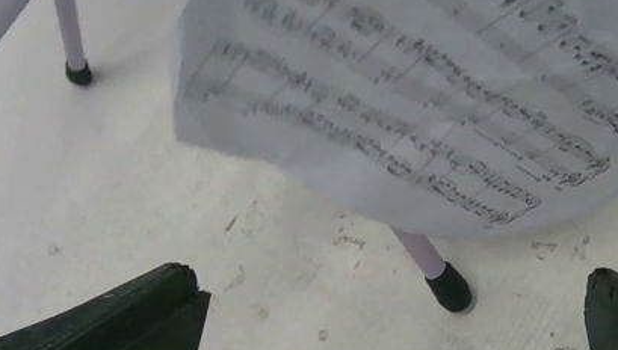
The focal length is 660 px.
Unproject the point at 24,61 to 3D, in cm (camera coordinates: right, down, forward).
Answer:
(-25.3, -10.2, 64.2)

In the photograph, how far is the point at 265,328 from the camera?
421 mm

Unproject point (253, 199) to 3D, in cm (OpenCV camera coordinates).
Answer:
(-3.7, 1.8, 46.5)

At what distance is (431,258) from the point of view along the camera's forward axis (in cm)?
34.9

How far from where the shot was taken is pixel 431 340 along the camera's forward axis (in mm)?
367

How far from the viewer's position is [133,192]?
1.699 ft

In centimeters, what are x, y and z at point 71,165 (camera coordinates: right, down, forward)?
(-18.7, -0.7, 56.1)

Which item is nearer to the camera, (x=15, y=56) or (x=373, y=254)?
(x=373, y=254)

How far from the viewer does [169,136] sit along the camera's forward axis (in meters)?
0.525

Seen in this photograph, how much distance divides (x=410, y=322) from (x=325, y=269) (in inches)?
2.67

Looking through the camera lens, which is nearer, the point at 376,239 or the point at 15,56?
the point at 376,239

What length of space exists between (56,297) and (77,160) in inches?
4.45

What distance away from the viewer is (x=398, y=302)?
386 mm

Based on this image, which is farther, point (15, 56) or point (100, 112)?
point (15, 56)

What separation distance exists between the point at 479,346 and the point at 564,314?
50mm

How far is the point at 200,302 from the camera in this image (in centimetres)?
15.3

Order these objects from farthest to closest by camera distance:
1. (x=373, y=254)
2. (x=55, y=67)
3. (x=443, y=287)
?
1. (x=55, y=67)
2. (x=373, y=254)
3. (x=443, y=287)

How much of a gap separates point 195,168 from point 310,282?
13.8 cm

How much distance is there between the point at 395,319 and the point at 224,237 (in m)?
0.141

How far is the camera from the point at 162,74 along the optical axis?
0.556 m

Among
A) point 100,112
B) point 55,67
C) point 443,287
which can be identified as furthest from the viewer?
point 55,67

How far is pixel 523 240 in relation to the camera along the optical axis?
1.198ft

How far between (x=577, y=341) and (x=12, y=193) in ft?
1.517
